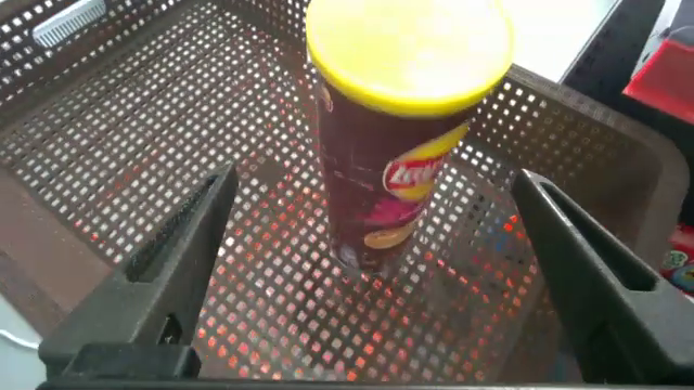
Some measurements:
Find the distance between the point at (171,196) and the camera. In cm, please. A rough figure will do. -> Roughly 31 centimetres.
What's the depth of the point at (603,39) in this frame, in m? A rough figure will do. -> Roughly 0.35 metres.
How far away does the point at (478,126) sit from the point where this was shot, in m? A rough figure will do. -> Roughly 0.33 metres.
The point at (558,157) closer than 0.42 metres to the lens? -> Yes.
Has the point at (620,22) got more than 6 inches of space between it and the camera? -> Yes.
